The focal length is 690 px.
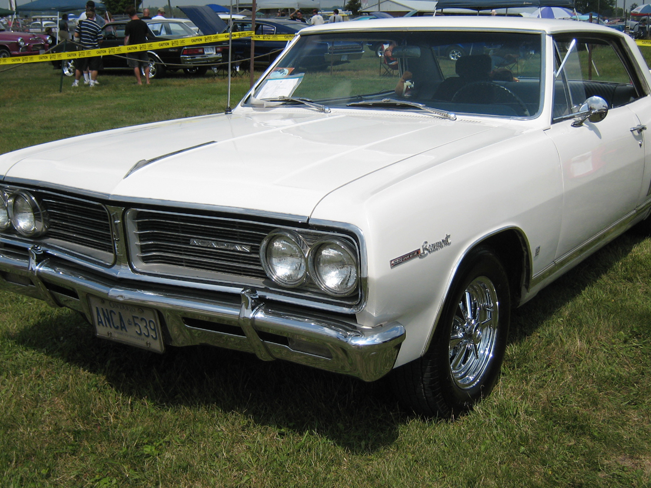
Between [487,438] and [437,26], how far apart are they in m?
2.12

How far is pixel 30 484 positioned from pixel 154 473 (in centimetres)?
42

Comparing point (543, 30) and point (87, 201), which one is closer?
point (87, 201)

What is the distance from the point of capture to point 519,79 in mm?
3353

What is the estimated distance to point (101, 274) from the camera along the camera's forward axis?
8.57ft

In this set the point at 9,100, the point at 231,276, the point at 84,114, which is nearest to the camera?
the point at 231,276

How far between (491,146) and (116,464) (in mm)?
1886

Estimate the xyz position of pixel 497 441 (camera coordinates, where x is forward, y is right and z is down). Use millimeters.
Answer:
(2599, 643, 737)

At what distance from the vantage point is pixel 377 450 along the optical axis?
2578 mm

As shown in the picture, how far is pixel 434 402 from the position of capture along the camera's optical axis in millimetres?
2600

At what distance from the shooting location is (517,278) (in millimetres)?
2991

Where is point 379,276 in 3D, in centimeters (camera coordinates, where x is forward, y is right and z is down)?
(210, 16, 10)

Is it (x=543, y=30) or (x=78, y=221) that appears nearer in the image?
(x=78, y=221)

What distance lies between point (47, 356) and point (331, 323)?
183cm

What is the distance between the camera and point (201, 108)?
36.9 feet

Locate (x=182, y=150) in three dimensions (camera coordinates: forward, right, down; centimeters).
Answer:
(283, -59, -38)

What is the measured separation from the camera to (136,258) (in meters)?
2.53

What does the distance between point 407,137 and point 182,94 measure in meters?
11.0

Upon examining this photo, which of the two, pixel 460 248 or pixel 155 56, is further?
pixel 155 56

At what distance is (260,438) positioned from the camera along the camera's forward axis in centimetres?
265

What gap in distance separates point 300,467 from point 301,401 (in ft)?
1.44

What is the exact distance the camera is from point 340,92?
12.7 ft

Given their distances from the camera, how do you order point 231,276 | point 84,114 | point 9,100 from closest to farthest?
1. point 231,276
2. point 84,114
3. point 9,100
